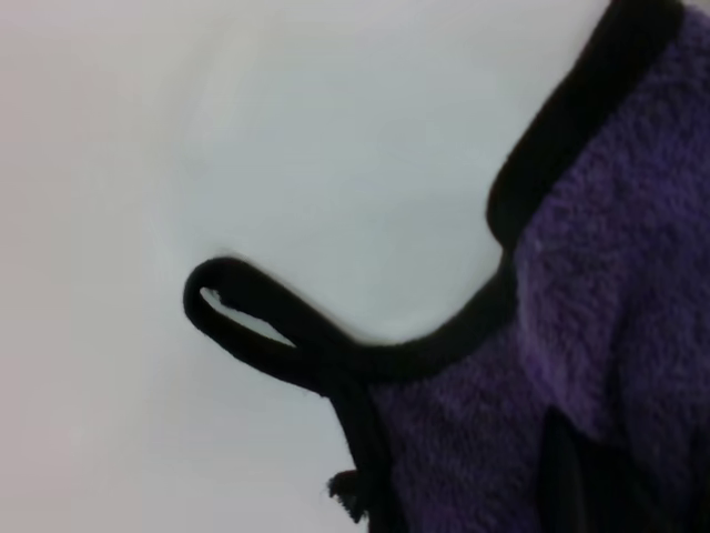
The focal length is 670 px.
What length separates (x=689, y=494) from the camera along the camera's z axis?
0.364ft

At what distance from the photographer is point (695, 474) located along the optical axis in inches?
4.29

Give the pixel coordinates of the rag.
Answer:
[621,278]

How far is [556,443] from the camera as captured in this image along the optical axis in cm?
11.5

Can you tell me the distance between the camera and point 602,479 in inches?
3.88
